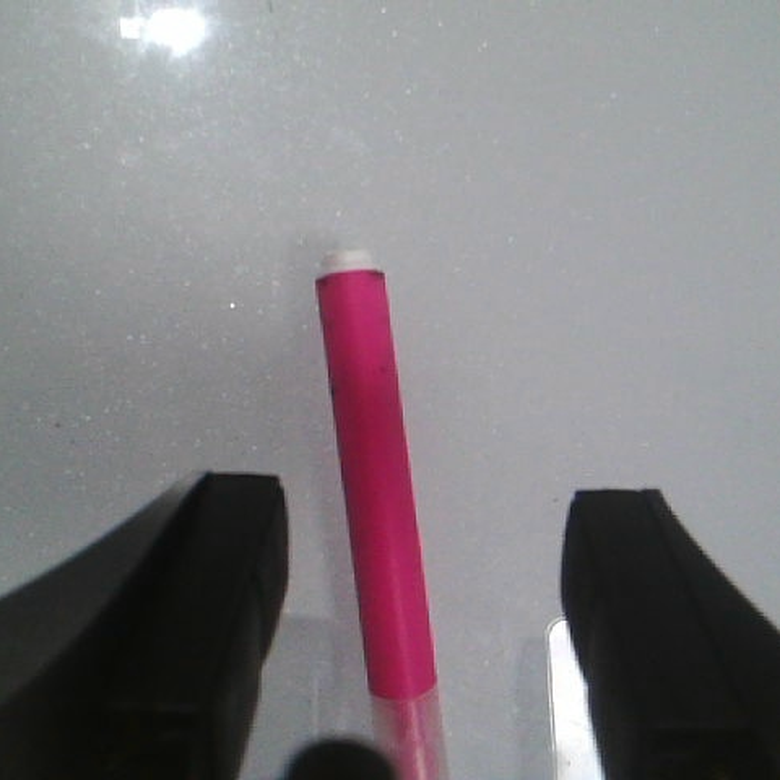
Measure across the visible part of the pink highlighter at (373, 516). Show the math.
Real size ≈ 1.5 cm
Edges: (348, 520), (414, 512)
Size in pixels = √((414 − 348)² + (520 − 512)²) = 66 px
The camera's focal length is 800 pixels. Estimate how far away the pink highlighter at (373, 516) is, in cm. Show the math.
Depth = focal length × real size / size in pixels = 800 × 1.5 / 66 = 18.2 cm
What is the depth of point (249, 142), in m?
0.189
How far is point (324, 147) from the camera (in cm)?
19.2
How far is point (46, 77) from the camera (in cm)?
18.2
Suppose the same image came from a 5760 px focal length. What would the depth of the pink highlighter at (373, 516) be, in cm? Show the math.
Depth = focal length × real size / size in pixels = 5760 × 1.5 / 66 = 130.9 cm
